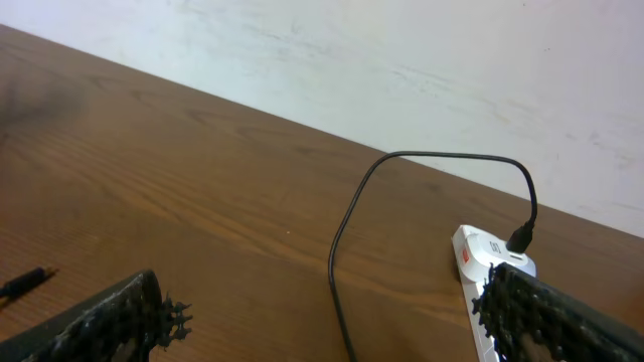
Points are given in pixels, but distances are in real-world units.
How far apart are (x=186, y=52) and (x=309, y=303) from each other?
543 millimetres

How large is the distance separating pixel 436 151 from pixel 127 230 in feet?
1.637

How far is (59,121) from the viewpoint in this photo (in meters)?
0.436

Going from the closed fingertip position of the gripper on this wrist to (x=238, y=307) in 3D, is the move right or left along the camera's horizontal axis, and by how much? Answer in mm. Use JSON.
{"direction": "left", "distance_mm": 66}

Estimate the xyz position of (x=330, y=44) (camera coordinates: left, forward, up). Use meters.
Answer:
(-0.020, 0.556, 0.230)

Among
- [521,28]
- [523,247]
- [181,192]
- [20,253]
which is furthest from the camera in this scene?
[521,28]

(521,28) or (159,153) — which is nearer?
(159,153)

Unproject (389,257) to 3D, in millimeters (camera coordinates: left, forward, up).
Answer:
(-79, 363, -87)

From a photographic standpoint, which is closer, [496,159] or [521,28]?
[521,28]

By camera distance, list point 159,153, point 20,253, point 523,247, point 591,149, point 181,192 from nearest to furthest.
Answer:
point 20,253
point 523,247
point 181,192
point 159,153
point 591,149

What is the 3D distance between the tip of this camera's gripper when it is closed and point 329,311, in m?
0.208

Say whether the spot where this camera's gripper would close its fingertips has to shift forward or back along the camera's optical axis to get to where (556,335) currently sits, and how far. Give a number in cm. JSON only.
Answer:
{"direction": "back", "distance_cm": 3.1}

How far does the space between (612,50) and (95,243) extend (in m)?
0.690

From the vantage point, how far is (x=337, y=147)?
573 millimetres

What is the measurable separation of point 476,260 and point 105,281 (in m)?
0.333

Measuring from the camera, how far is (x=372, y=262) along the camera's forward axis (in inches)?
13.86

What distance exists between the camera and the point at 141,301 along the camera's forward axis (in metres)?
0.087

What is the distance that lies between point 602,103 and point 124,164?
0.686m

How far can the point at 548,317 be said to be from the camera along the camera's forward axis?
2.62 inches

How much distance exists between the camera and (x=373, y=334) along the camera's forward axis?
0.278m

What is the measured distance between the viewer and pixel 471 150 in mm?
580

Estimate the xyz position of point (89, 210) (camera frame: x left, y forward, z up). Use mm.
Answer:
(224, 315, -31)

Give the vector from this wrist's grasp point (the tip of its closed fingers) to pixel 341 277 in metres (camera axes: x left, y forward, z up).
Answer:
(-0.023, 0.230, -0.062)

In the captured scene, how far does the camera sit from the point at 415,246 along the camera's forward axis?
39.0cm

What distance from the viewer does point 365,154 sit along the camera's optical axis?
0.577 meters

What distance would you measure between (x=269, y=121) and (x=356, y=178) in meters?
0.209

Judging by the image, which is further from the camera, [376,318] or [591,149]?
[591,149]
